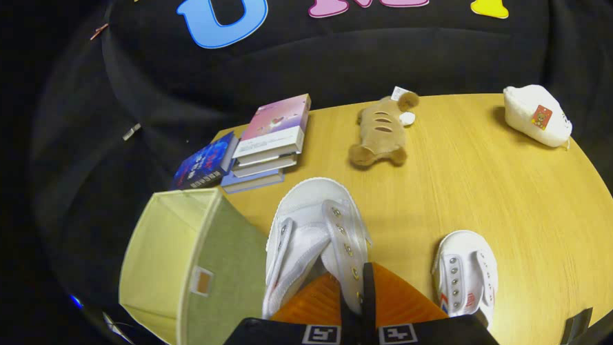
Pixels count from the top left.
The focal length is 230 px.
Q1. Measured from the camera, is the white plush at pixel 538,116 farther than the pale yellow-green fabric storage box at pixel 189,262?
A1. Yes.

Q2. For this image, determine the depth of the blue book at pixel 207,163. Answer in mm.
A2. Looks like 574 millimetres.

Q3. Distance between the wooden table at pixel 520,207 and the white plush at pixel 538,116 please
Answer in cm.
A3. 22.4 centimetres or so.

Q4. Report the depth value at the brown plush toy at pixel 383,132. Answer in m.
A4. 0.428 metres from the camera.

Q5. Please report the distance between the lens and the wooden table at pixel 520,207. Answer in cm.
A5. That's 24.5 centimetres.

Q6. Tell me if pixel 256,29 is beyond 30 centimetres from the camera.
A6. Yes.

